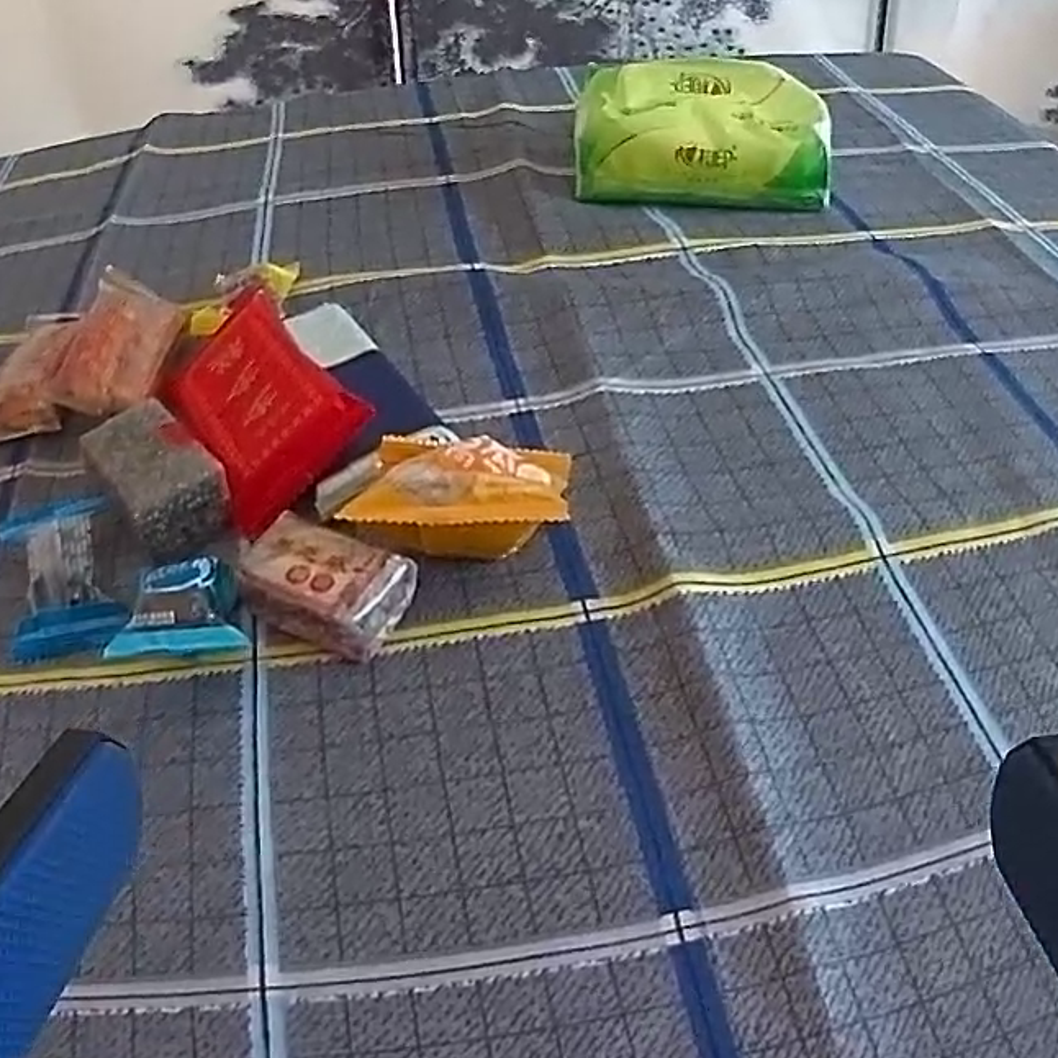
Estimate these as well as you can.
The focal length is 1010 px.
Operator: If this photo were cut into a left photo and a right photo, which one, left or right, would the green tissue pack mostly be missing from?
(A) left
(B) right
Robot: (A) left
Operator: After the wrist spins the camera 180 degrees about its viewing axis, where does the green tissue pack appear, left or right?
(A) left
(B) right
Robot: (A) left
